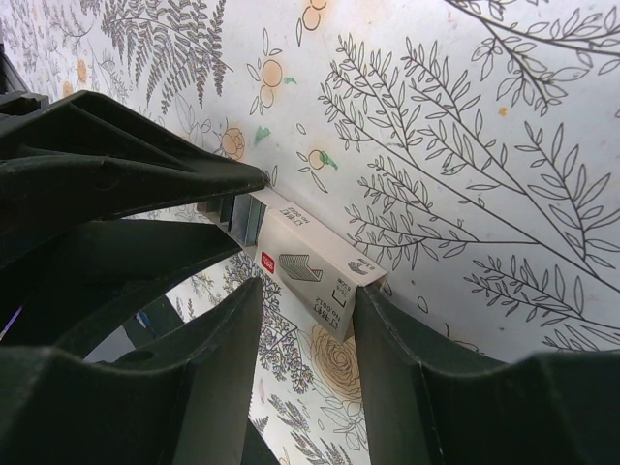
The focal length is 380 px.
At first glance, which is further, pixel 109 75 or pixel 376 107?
pixel 109 75

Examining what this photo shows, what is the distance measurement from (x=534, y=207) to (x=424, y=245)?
3.6 cm

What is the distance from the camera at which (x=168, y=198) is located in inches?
5.23

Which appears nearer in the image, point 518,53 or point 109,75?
point 518,53

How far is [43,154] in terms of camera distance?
0.340 ft

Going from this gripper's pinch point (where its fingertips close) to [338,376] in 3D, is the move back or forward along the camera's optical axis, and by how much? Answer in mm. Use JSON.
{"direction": "forward", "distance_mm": 25}

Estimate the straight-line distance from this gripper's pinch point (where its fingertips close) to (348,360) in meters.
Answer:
0.044

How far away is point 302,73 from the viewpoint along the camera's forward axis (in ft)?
0.489

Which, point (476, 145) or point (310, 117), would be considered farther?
point (310, 117)

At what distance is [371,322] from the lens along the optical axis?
0.104m

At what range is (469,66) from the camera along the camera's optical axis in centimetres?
10.6

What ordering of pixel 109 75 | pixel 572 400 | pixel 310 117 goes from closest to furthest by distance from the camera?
1. pixel 572 400
2. pixel 310 117
3. pixel 109 75

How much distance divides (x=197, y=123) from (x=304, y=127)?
8.4 cm

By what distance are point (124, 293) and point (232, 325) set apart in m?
0.065

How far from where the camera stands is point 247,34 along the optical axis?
0.546 feet

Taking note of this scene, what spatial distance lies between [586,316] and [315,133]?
10.8 centimetres

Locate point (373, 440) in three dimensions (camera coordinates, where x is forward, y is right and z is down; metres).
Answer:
(0.100, 0.017, 0.054)

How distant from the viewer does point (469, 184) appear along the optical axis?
0.113 meters

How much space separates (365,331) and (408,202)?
4.6cm

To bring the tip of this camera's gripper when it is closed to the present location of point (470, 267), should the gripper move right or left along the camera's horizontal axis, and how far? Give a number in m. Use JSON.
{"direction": "right", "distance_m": 0.051}

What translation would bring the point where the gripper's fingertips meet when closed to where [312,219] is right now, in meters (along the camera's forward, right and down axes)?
(0.011, 0.002, -0.026)

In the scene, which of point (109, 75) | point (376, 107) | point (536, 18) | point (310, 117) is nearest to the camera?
point (536, 18)

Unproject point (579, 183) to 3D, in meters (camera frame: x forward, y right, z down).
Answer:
(0.094, 0.067, -0.013)

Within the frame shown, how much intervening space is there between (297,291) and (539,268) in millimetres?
87

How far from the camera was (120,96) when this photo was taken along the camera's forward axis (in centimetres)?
27.4

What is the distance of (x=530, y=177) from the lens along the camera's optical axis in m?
0.101

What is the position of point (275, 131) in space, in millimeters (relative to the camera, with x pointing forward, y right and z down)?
(168, -15, -46)
